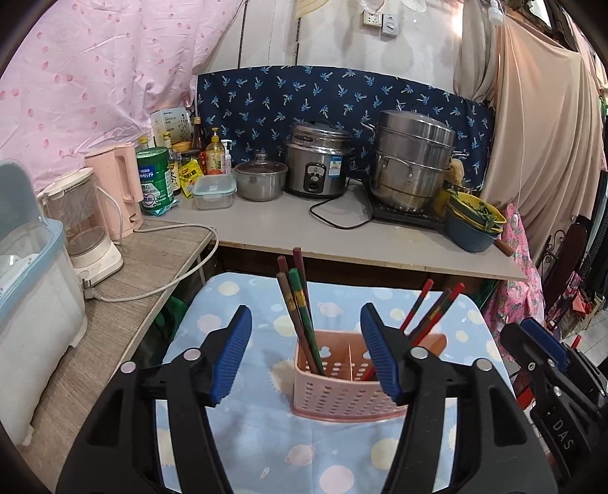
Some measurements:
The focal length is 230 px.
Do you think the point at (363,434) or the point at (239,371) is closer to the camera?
the point at (363,434)
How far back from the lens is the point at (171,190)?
678 millimetres
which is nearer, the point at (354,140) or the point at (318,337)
the point at (318,337)
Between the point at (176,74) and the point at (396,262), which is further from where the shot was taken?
the point at (176,74)
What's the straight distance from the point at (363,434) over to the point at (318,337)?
180 millimetres
